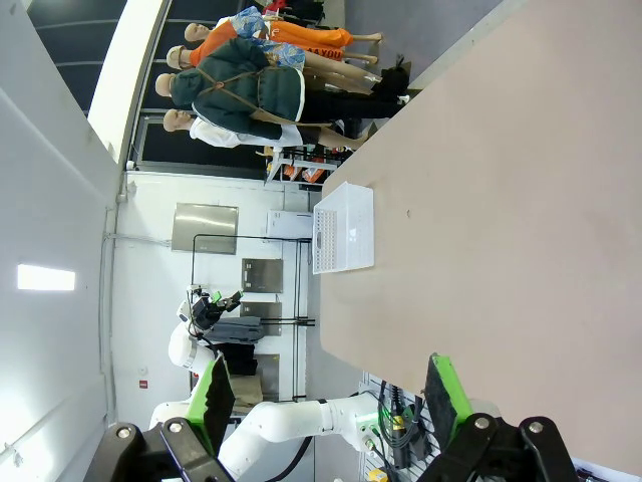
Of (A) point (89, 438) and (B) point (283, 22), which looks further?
(A) point (89, 438)

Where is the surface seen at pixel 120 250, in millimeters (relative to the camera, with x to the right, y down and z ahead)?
(-2327, -40, 3770)

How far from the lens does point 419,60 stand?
2124 millimetres

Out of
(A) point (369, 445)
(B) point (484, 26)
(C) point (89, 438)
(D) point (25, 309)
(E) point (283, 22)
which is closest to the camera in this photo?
(A) point (369, 445)

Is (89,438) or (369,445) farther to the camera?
(89,438)

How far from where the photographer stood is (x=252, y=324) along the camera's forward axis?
3.913 metres

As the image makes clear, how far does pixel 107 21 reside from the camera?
3.317 m

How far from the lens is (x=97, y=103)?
11.013ft

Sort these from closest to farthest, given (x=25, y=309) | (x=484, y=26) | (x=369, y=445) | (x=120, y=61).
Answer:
(x=369, y=445), (x=484, y=26), (x=25, y=309), (x=120, y=61)

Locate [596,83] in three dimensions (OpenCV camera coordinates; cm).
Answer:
(31.2, -19.4, 29.6)

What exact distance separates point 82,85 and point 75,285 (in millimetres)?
2355

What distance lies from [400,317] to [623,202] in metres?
0.507

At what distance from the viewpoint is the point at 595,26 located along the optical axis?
0.276 metres

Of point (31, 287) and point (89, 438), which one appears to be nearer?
point (31, 287)

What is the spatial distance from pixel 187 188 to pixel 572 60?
13.944 feet

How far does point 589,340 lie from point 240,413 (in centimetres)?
396.8

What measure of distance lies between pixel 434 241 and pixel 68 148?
2.825m

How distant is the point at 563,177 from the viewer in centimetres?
36.1

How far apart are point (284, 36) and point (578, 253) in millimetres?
2752

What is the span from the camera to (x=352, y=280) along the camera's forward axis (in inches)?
38.87

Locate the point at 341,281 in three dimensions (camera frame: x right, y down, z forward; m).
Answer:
(0.057, 0.081, 1.068)

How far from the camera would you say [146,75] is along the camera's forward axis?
13.023 ft

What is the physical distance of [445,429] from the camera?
112 mm
